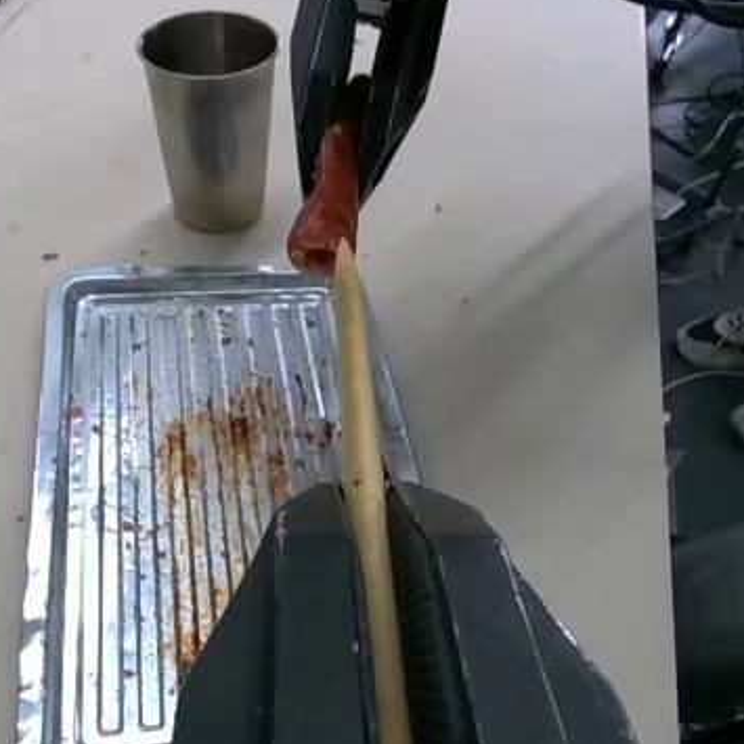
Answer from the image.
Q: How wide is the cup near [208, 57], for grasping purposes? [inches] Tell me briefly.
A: Somewhere near 2 inches.
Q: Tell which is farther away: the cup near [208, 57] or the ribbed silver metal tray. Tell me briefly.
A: The more distant is the cup.
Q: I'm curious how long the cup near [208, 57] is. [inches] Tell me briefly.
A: around 4 inches
